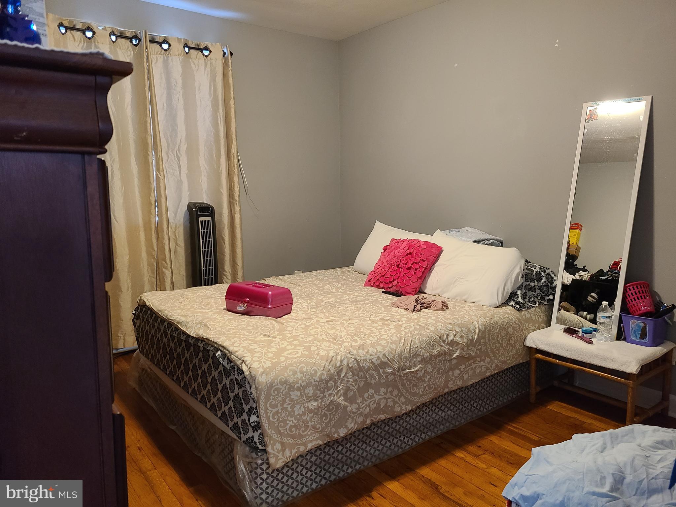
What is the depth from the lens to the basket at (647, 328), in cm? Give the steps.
Edge pixels: (622, 328), (667, 328)
Physical size across the view ≈ 22.2 cm
Apparent size = 667 − 622 = 45 px
Focal length ≈ 510 px
Depth = focal length × physical size ÷ apparent size = 510 × 22.2 ÷ 45 = 251.6 cm
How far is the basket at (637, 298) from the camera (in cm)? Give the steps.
Edge pixels: (634, 281), (642, 316)
Physical size across the view ≈ 17.9 cm
Apparent size = √((642 − 634)² + (316 − 281)²) = 36 px
Depth = focal length × physical size ÷ apparent size = 510 × 17.9 ÷ 36 = 253.6 cm
